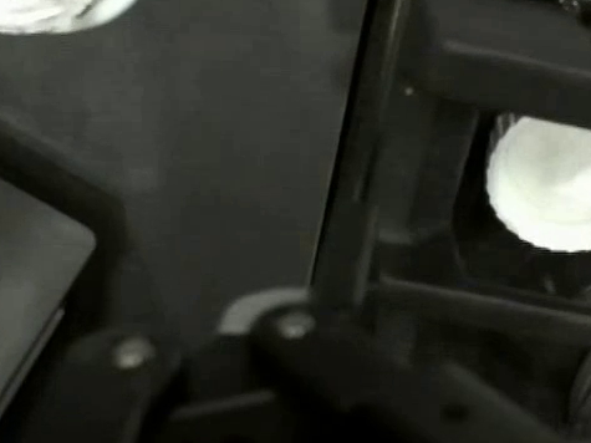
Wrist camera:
distance from the surface at (531, 286) to the surface at (27, 239) is roughly 6 inches
Looking at the white ridged lid seen at (575, 188) and the surface at (27, 239), the camera sits closer to the white ridged lid seen at (575, 188).
The range from the camera to the surface at (55, 427) is 4 inches.
